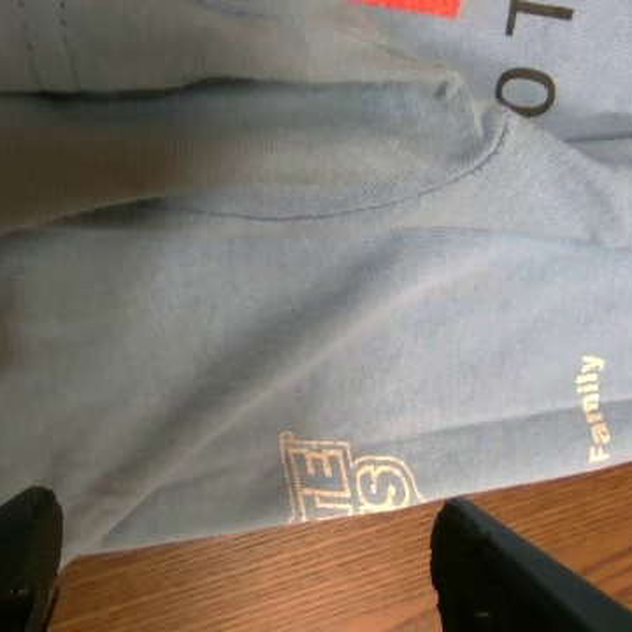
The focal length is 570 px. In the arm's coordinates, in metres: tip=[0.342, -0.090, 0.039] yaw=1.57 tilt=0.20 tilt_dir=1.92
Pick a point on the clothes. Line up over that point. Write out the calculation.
Clothes: at (213, 316)
Going straight down, the gripper lands at: (210, 382)
Offset right in the picture ~ 0.000 m
Offset up in the picture ~ 0.018 m
Picture right, in the arm's axes = (cos(yaw), sin(yaw)) = (cos(1.57), sin(1.57)) = (0.001, 1.000)
Picture up, in the arm's axes = (-sin(yaw), cos(yaw)) = (-1.000, 0.001)
Move = offset right * picture right + offset up * picture up = 0.000 * (0.001, 1.000) + 0.018 * (-1.000, 0.001) = (-0.018, 0.000) m
Target = tip + move = (0.342, -0.090) + (-0.018, 0.000) = (0.324, -0.090) m
Distance to move = sqrt((-0.018)**2 + 0.000**2) = 0.018 m
Lined up to begin with (within 0.02 m)? 0.018 < 0.02, so yes
